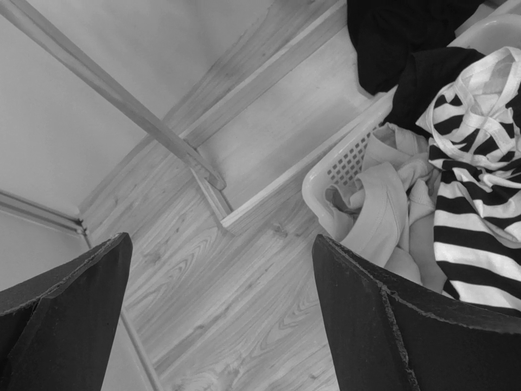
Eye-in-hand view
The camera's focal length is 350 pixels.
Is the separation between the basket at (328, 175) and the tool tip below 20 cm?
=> No.
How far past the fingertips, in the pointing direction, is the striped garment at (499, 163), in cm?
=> 19.3
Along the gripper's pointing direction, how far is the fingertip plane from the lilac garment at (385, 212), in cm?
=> 15.6
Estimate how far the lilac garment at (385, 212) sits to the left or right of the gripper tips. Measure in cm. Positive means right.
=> 17.7
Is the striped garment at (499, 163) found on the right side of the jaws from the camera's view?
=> Yes.
